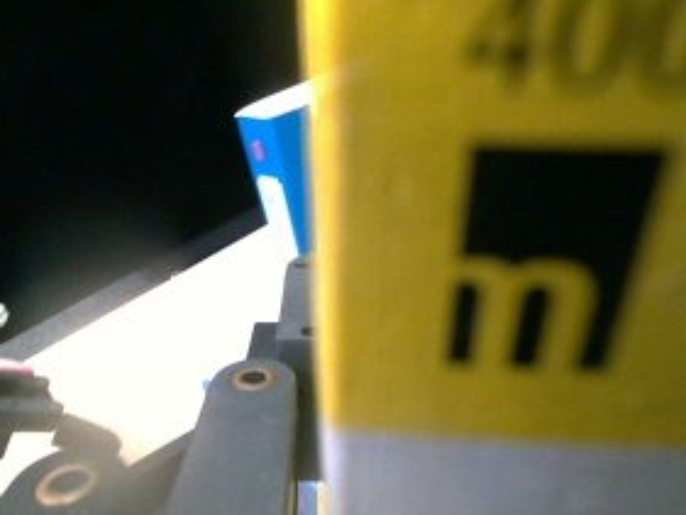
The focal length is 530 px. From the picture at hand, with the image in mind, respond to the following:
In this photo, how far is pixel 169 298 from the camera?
564mm

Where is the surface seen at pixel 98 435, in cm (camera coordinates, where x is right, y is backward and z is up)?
(-15.3, -32.5, -11.2)

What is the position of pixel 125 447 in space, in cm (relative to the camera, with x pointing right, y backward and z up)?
(-17.1, -40.8, -15.0)

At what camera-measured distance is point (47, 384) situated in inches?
13.16

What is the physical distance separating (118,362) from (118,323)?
6.2cm

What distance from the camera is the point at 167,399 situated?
0.446 metres

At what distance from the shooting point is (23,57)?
2.124 feet

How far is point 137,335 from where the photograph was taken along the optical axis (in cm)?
52.0

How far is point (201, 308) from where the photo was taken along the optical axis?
1.784 ft

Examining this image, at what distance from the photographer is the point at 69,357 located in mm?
505

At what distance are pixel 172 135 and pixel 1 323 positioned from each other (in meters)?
0.575

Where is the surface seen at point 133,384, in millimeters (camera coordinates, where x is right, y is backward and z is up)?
(-188, -465, -114)

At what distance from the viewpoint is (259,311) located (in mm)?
525

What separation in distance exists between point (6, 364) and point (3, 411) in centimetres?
4.3

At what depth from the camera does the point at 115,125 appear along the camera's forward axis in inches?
29.39
